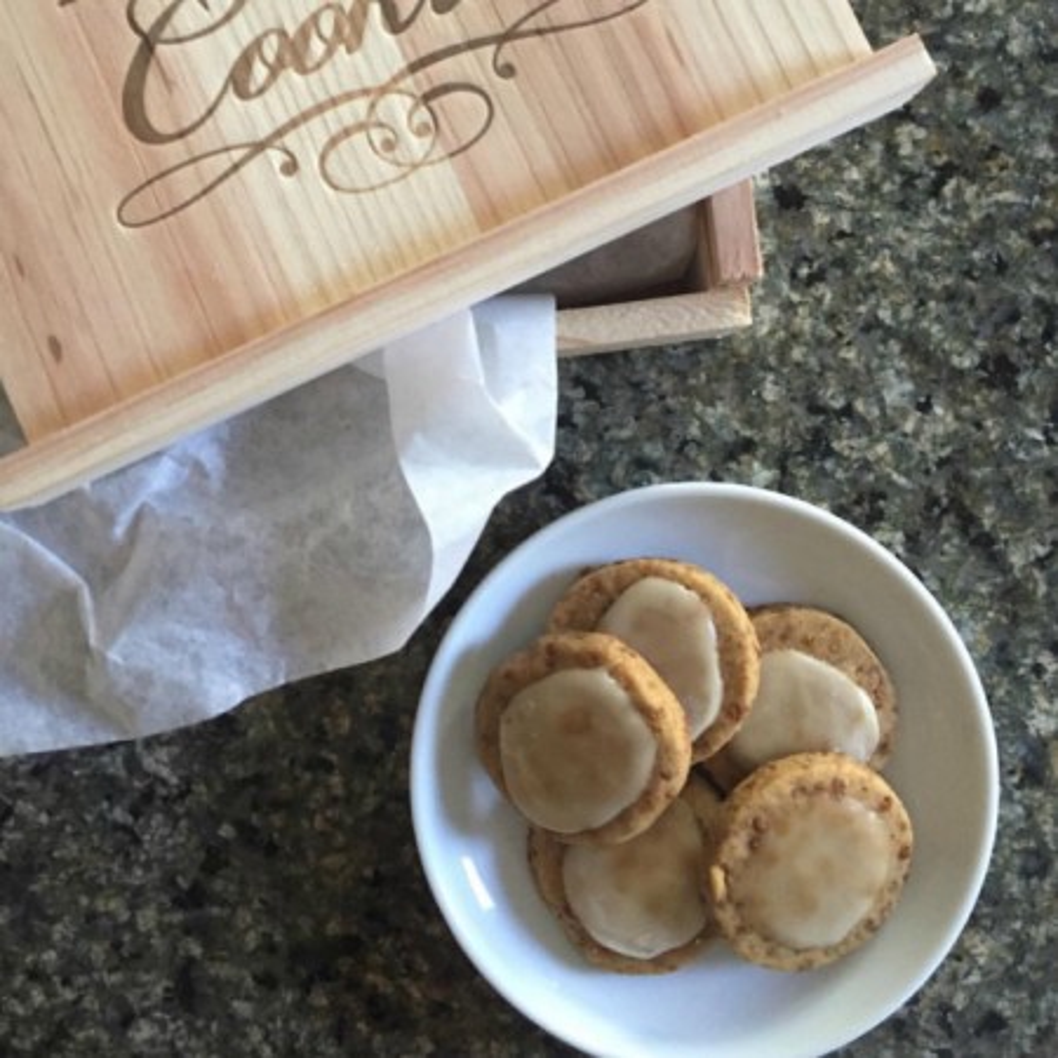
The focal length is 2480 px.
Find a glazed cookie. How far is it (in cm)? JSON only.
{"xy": [584, 737], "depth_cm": 60.6}
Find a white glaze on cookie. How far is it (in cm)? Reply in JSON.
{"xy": [574, 751], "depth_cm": 60.6}
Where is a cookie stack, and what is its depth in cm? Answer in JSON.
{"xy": [697, 769], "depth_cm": 63.8}
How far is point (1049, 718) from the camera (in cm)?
65.7
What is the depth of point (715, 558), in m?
0.635
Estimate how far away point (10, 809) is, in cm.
64.4
